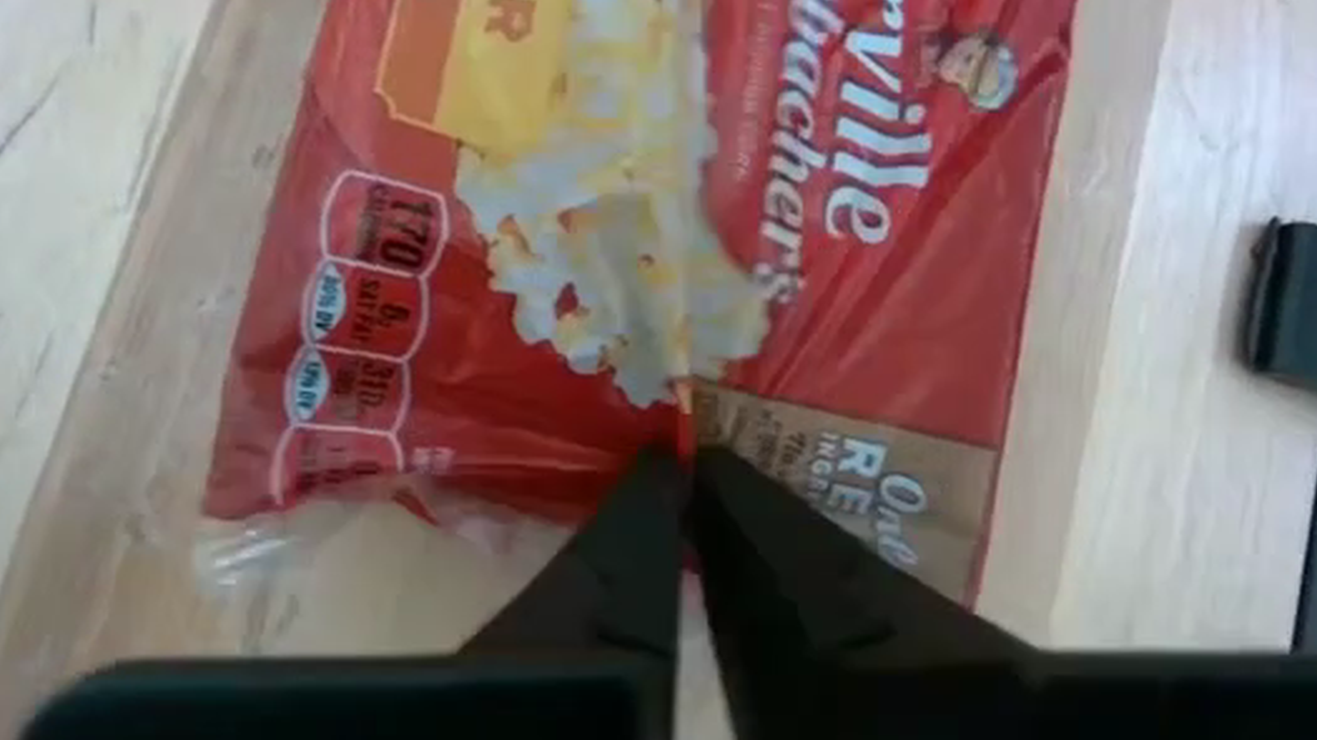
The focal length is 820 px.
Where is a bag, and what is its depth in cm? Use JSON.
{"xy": [655, 211], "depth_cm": 9.5}
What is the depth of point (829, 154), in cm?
9.8
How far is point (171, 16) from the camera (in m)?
0.097
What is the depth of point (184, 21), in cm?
9.7
